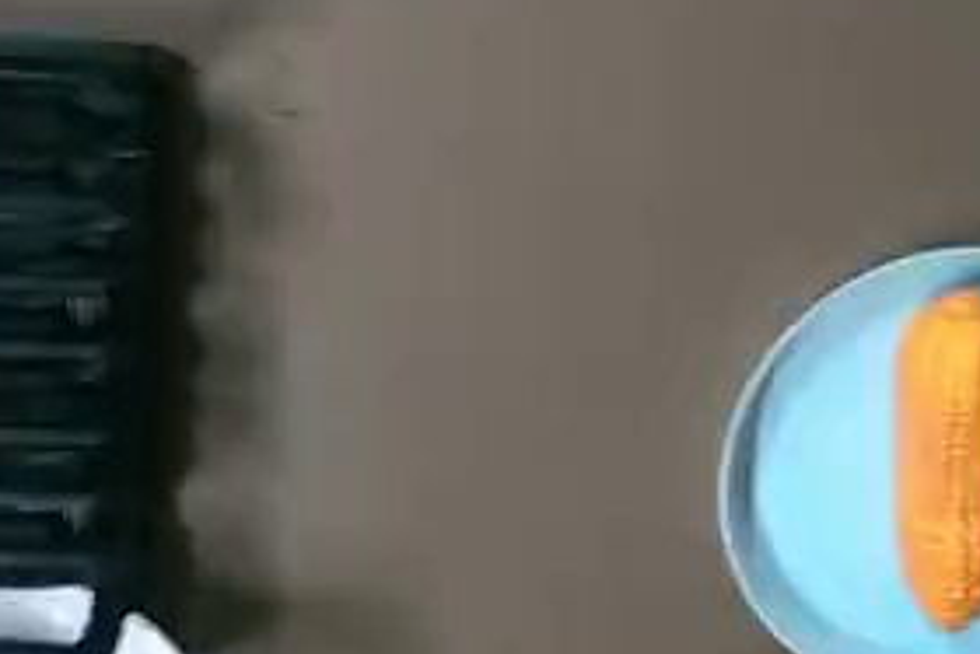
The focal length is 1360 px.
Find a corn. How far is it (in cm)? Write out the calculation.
Position in the image: (964, 354)
Edges: (953, 631), (965, 292)
Size in the image = √((965 - 953)² + (631 - 292)²) = 339 px
Actual size ≈ 13.5 cm
Distance = focal length · actual size / size in the image = 1360 · 13.5 / 339 = 54.2 cm
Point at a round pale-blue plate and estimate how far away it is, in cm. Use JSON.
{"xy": [806, 522], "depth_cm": 55.4}
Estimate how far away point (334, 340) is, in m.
0.55
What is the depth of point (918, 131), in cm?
52.0
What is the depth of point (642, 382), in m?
0.55
